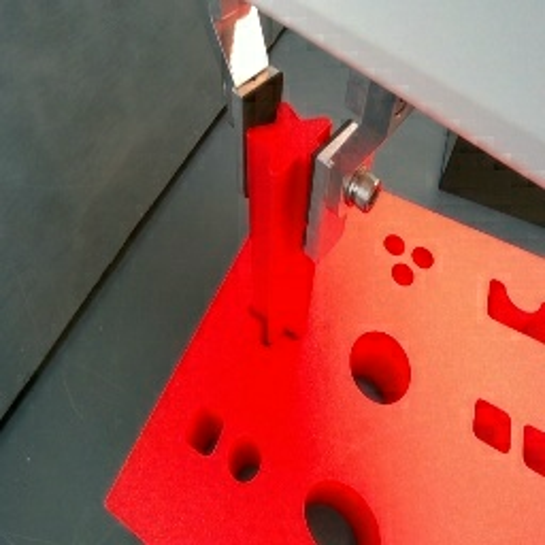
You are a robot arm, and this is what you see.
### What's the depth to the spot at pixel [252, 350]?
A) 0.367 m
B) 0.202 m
B) 0.202 m

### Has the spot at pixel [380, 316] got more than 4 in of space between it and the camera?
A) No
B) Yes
B) Yes

